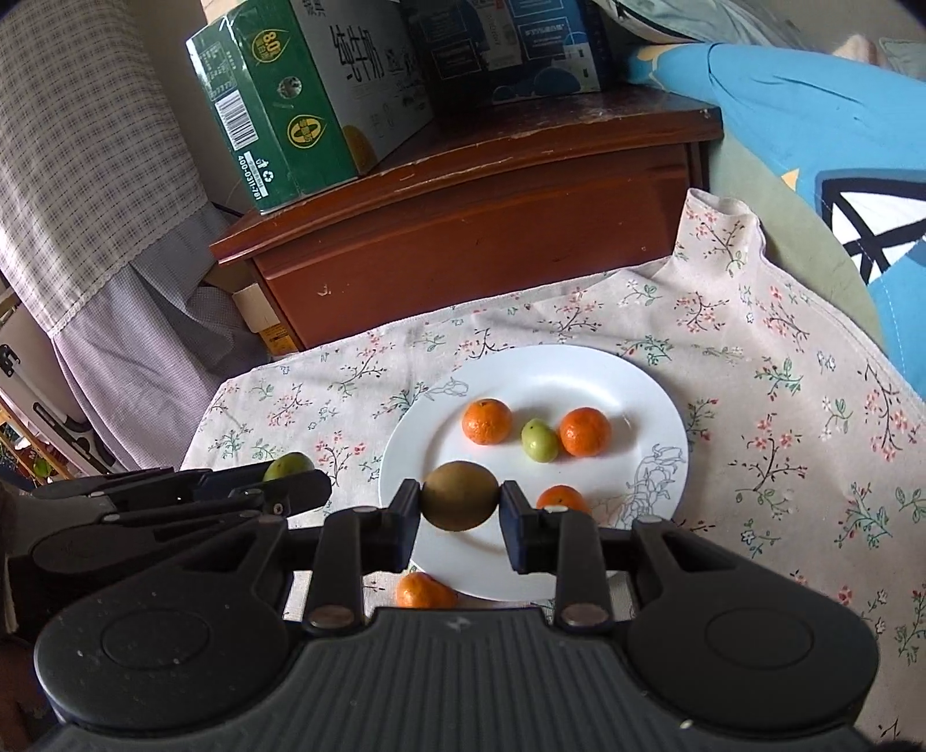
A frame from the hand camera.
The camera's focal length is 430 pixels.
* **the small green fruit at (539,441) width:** 0.030 m.
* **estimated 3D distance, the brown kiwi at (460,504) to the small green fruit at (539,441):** 0.140 m.
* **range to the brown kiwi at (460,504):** 0.136 m.
